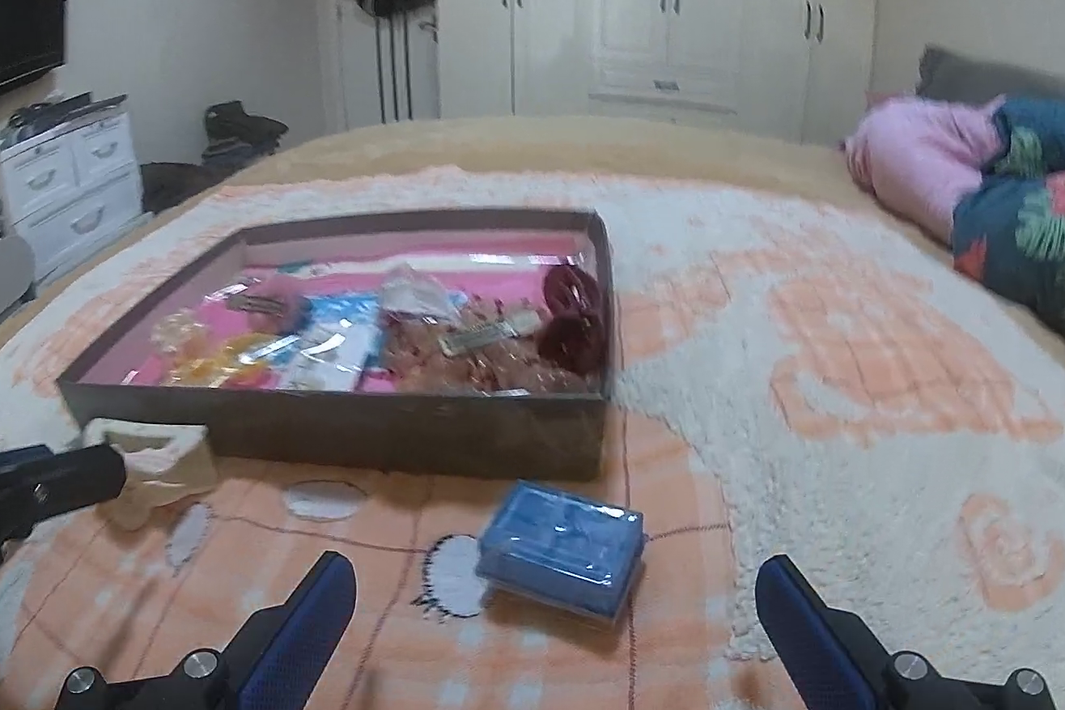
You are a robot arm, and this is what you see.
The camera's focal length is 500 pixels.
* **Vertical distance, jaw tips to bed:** 0.7 in
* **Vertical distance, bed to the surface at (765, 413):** 0.0 in
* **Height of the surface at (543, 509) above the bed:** 0.7 in
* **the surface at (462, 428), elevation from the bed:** 0.7 in
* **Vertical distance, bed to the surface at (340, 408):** 1.0 in
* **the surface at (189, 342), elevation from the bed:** 0.9 in
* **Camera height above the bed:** 5.1 in
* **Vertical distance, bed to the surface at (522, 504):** 0.7 in
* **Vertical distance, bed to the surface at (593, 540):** 0.7 in
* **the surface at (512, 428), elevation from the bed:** 0.7 in
